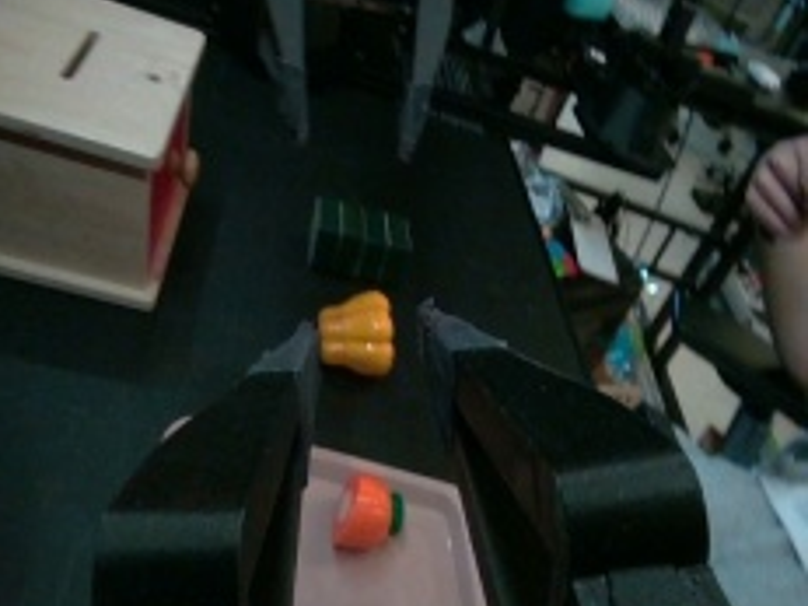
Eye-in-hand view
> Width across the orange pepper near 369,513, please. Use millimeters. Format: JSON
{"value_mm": 40}
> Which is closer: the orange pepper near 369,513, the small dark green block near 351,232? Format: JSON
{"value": "orange pepper"}
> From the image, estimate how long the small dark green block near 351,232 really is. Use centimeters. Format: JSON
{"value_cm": 8.9}
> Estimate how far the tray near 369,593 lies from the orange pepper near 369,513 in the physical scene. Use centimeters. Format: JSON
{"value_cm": 3.9}
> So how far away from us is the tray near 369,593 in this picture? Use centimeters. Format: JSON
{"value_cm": 33.1}
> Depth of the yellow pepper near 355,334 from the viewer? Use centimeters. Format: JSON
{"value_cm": 40.9}
